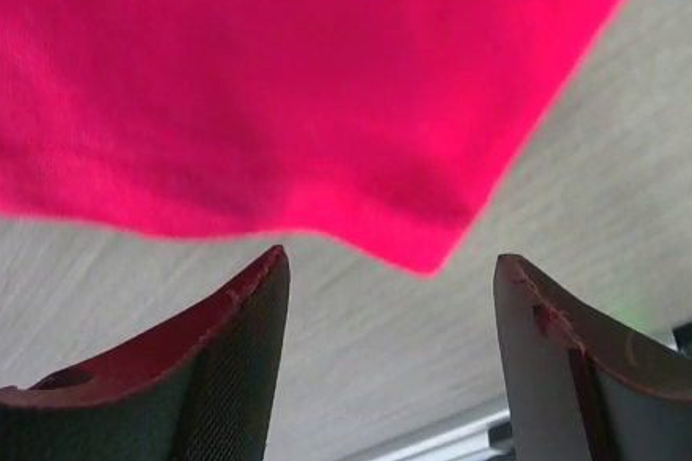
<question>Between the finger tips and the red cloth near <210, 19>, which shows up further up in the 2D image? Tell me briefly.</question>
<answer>In the 2D image, the red cloth near <210, 19> appears further up.</answer>
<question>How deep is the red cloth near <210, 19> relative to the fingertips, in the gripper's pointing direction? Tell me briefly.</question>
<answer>Looks like 0.6 inches.</answer>
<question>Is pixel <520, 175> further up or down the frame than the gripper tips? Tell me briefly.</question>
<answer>In the frame, pixel <520, 175> appears further up.</answer>
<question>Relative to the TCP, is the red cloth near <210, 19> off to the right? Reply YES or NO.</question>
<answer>NO.</answer>
